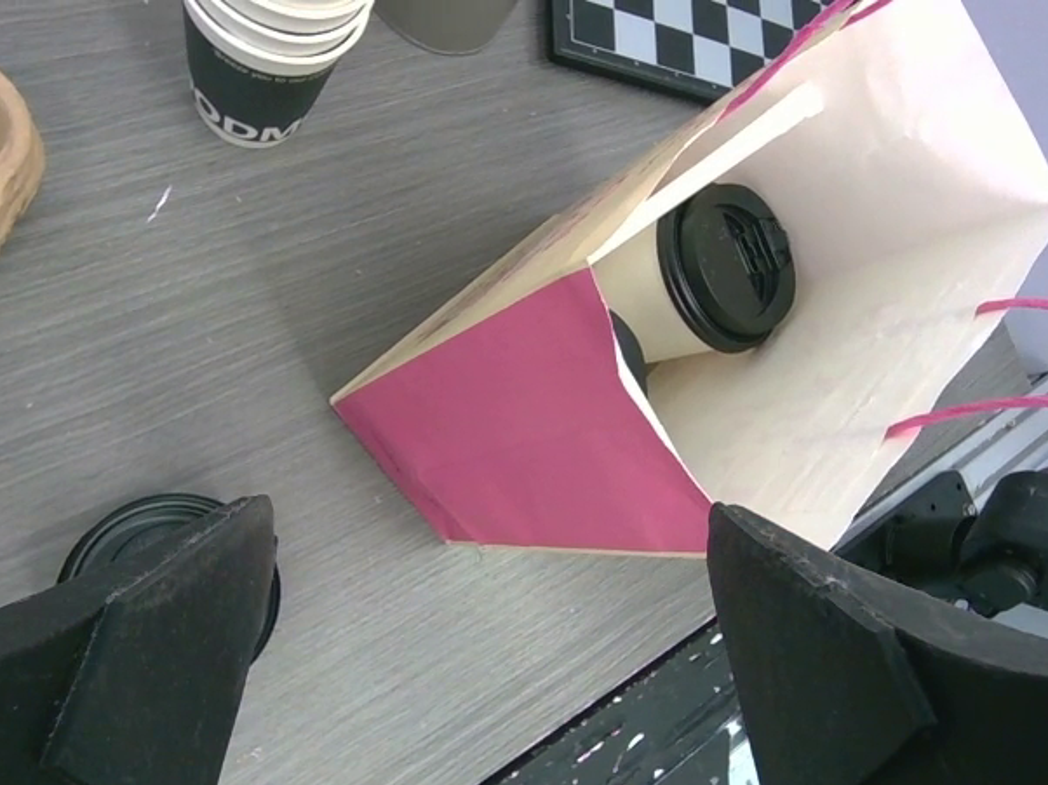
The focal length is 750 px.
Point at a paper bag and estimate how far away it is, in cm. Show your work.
Location: (873, 134)
Endpoints: (482, 542), (1026, 126)
Size in the image = sqrt((1026 - 482)^2 + (542 - 126)^2) = 685 px
True size ≈ 29.4 cm
Distance = focal length * true size / size in the image = 750 * 29.4 / 685 = 32.2 cm
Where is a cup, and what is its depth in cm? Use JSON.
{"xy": [693, 279], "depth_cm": 36.0}
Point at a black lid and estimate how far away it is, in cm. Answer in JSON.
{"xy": [719, 239], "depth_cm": 37.1}
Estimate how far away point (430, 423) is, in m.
0.338
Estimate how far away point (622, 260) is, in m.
0.377
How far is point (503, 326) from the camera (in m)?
0.238
